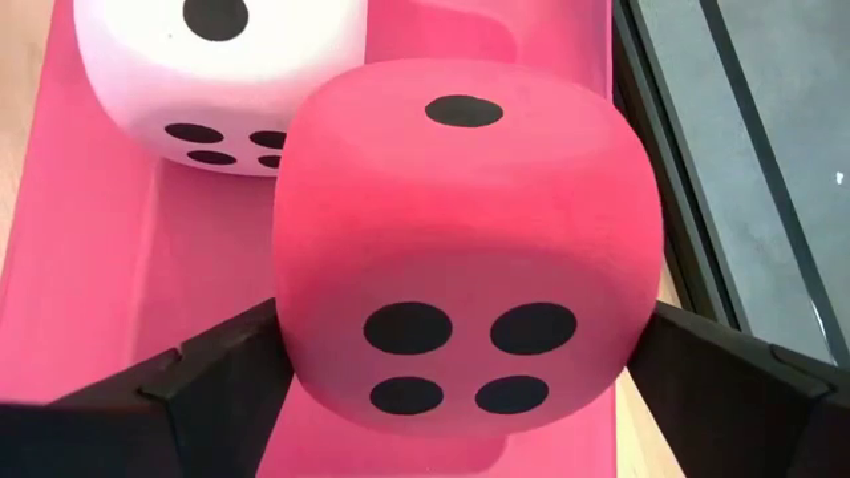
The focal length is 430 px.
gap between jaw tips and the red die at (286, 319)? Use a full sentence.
The red die at (286, 319) is located 0.045 meters from the end effector's fingertips.
